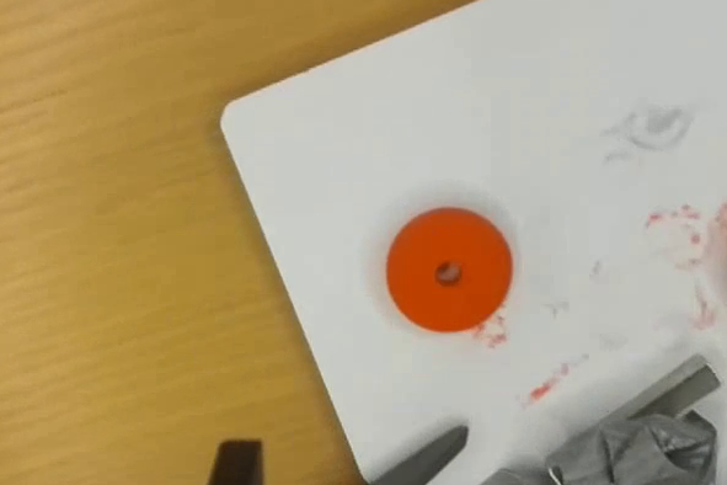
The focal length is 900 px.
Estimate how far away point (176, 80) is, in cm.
27.0
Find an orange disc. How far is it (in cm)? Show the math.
Location: (450, 261)
Opposite edges: (386, 270), (511, 270)
Size in pixels = 511 - 386 = 125 px
True size ≈ 3.7 cm
Distance = focal length · true size / size in pixels = 900 · 3.7 / 125 = 26.6 cm
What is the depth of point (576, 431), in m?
0.295
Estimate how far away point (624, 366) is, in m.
0.287
